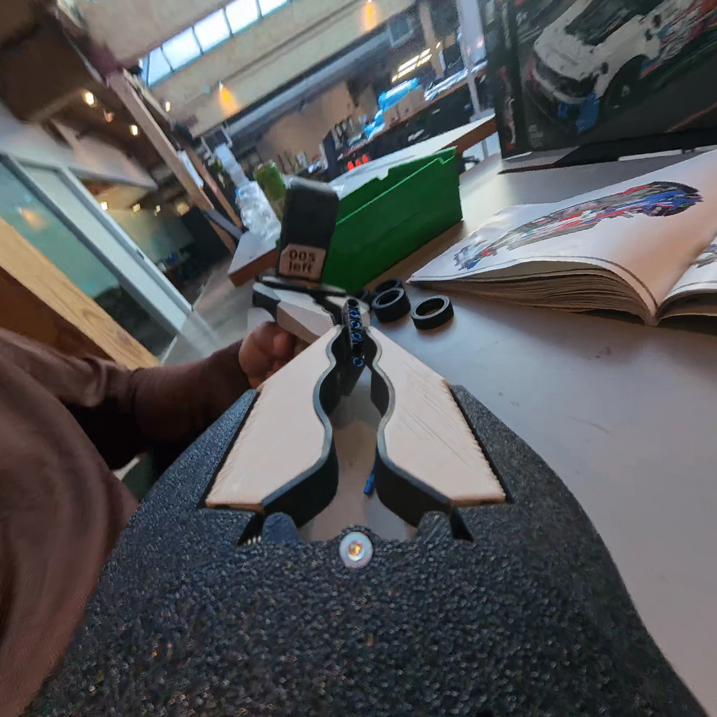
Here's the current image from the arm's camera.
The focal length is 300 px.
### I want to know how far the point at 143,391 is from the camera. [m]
Approximately 0.352 m.

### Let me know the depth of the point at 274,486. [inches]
Looks like 2.6 in.

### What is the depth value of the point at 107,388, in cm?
Approximately 33.8 cm.

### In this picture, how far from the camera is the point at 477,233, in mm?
About 409 mm.

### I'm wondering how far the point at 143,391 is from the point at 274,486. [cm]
roughly 36.8 cm

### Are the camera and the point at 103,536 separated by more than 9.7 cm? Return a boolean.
True

